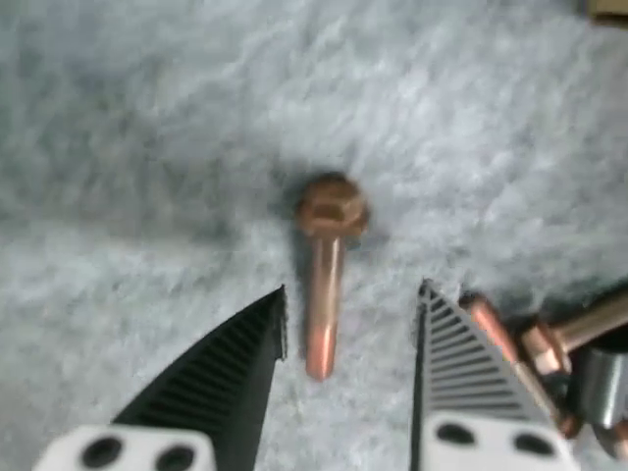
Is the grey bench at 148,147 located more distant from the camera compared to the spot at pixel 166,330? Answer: no
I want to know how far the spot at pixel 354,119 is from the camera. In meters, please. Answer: 0.118 meters
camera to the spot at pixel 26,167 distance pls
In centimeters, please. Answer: 12.8 centimeters
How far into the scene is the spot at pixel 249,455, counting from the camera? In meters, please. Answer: 0.094 meters
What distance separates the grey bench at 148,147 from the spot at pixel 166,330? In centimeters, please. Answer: 6.7 centimeters
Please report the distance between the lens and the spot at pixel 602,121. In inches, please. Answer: 4.6 inches
